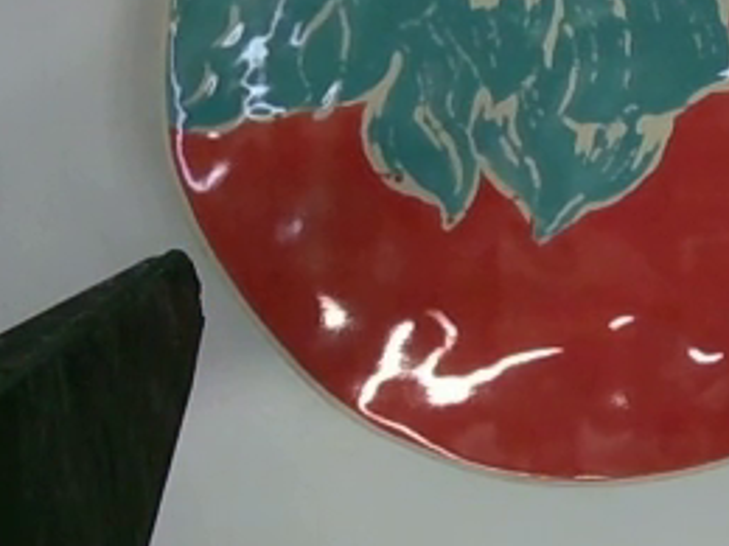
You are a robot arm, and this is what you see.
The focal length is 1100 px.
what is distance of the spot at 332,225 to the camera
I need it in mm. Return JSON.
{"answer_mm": 276}
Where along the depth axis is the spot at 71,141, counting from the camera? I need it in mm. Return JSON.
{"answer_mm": 287}
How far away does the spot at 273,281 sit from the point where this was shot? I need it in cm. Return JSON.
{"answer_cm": 27.6}
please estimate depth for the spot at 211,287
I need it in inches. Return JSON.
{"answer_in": 11.9}
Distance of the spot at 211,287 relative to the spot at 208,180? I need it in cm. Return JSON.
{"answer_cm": 4.4}
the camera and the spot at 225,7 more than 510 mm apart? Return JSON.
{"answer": false}
